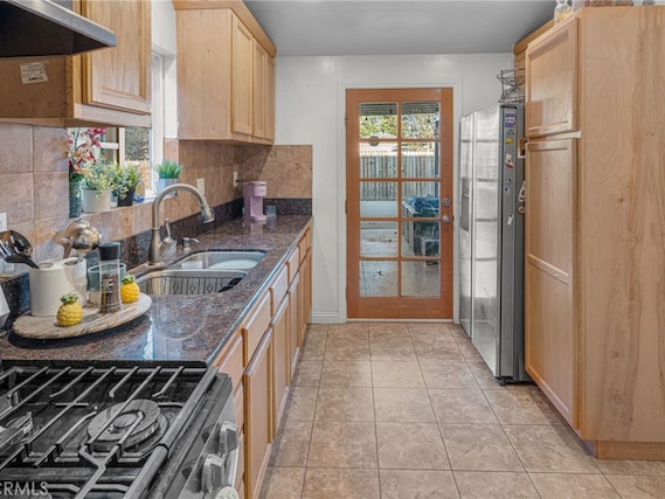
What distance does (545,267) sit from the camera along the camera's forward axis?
107 inches

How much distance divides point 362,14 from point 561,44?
170cm

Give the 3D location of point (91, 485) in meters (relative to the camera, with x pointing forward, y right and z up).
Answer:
(0.72, -0.33, -0.32)

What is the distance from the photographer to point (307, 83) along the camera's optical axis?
14.4 feet

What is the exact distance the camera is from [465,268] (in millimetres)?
4192

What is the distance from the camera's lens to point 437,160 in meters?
4.41

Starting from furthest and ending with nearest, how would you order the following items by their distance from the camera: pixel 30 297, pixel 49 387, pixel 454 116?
pixel 454 116 > pixel 30 297 > pixel 49 387

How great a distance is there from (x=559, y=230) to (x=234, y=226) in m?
2.15

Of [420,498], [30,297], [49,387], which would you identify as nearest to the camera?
[49,387]

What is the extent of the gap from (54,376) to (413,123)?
3.75m

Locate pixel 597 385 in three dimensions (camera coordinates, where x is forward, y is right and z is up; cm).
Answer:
(233, 116, -59)

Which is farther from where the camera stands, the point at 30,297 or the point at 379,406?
the point at 379,406

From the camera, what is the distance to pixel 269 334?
218 cm

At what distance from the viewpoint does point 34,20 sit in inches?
43.3

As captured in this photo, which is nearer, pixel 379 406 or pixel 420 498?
pixel 420 498

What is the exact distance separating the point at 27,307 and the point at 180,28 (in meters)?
2.01

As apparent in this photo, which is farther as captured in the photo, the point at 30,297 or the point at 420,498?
the point at 420,498

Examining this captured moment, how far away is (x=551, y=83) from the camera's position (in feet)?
8.38

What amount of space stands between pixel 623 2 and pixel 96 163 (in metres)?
2.29

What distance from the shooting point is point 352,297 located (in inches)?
180

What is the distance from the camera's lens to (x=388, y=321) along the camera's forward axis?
14.9ft

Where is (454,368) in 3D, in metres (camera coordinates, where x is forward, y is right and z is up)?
(3.48, 0.80, -0.78)

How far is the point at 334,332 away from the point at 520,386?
1571mm
